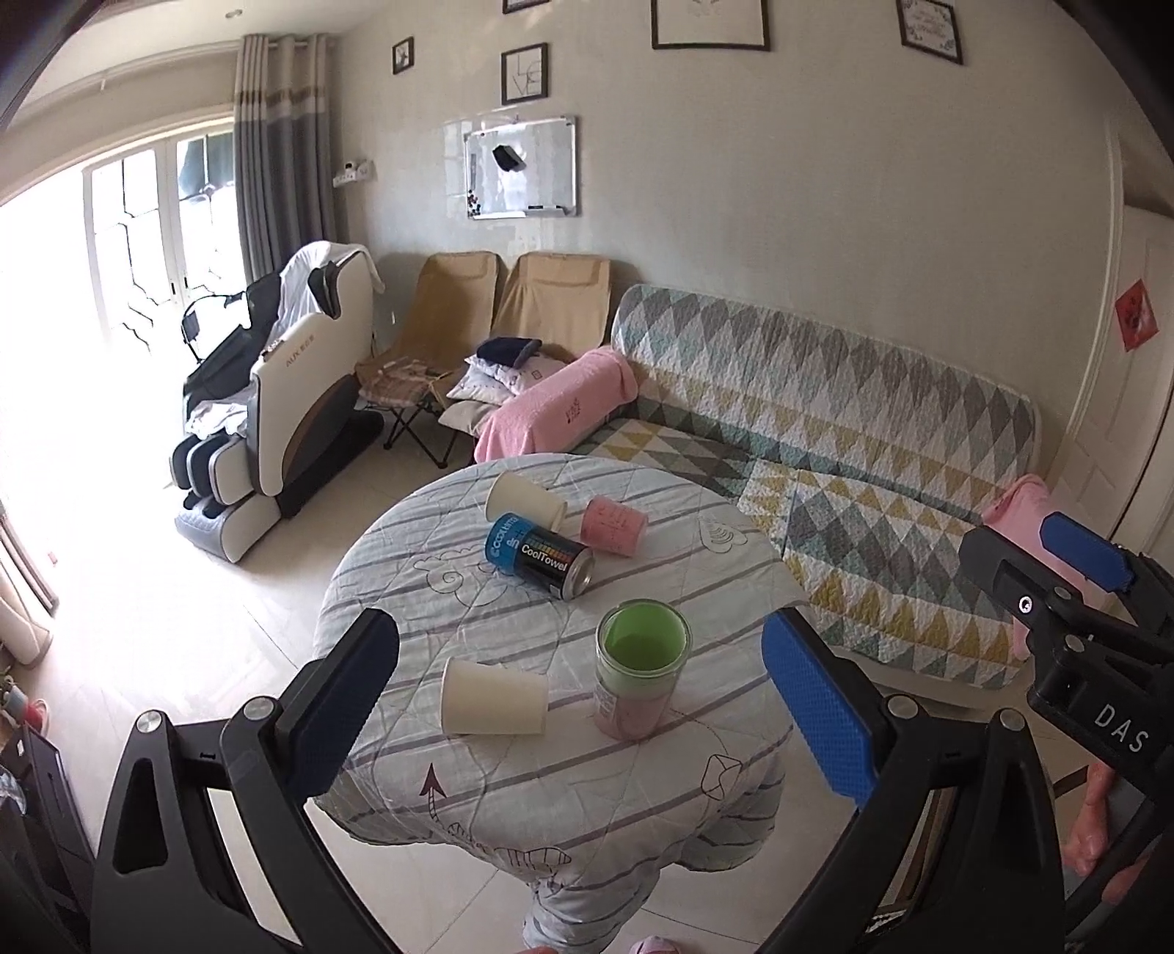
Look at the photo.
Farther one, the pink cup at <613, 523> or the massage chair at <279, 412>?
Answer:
The massage chair
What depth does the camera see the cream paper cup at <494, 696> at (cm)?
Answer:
Around 33.3 cm
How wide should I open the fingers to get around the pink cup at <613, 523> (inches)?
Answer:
Around 2.8 in
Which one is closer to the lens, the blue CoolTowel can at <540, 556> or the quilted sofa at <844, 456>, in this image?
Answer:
The blue CoolTowel can
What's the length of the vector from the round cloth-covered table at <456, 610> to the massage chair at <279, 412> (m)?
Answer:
Around 1.476 m
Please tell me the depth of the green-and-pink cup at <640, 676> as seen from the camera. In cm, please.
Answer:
Around 27.7 cm
